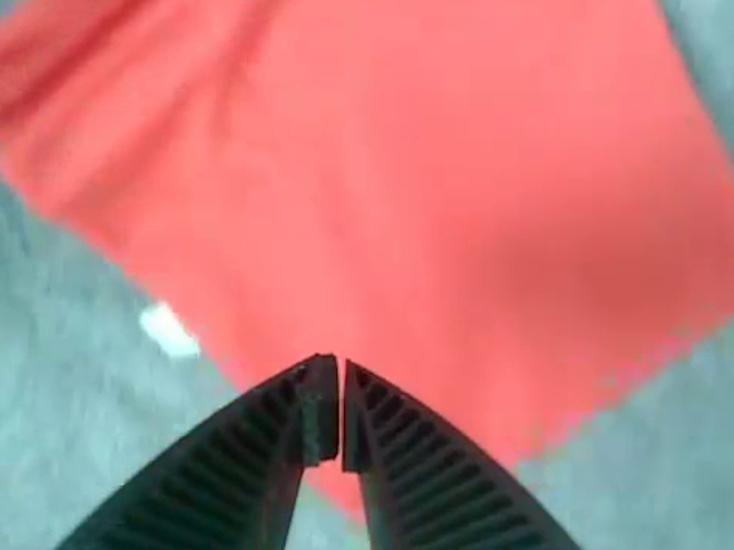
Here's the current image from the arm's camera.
Q1. Could you figure out which of point <444, 549> and the folded red cotton shirt at <386, 156> is farther away?
Options: point <444, 549> | the folded red cotton shirt at <386, 156>
A1. the folded red cotton shirt at <386, 156>

Q2. How far would I have to move to get from point <424, 501> to the folded red cotton shirt at <386, 156> in a straight line?
Options: 59 mm | 116 mm
A2. 116 mm

Q3. How much distance separates the camera from point <389, 378>?
Options: 219 mm | 478 mm
A3. 219 mm

Q4. Please give distance of point <68, 261> from point <195, 415>.
Options: 150 mm | 39 mm | 62 mm | 96 mm
A4. 62 mm

Q5. How far is point <195, 415> from me, looking through this camera?
Options: 409 mm | 1357 mm | 225 mm | 745 mm
A5. 225 mm

Q6. What's the depth of point <424, 501> in this frame?
Options: 52 mm | 95 mm
A6. 95 mm

